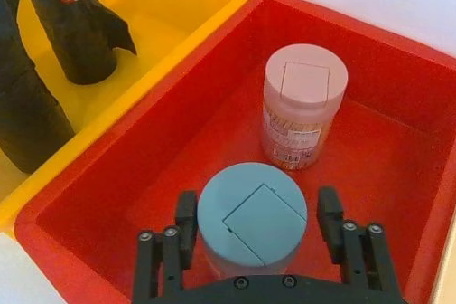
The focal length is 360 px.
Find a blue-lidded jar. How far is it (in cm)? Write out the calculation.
Pixel: (250, 223)
Edge pixels: (243, 268), (260, 163)
Size in the image = √((260 − 243)² + (268 − 163)²) = 106 px
Physical size ≈ 4.9 cm
Distance = focal length × physical size / size in the image = 360 × 4.9 / 106 = 16.6 cm
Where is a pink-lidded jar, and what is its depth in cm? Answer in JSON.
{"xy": [306, 101], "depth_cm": 20.1}
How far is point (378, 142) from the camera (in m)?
0.28
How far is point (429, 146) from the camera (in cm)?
26.7
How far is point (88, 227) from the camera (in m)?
0.21
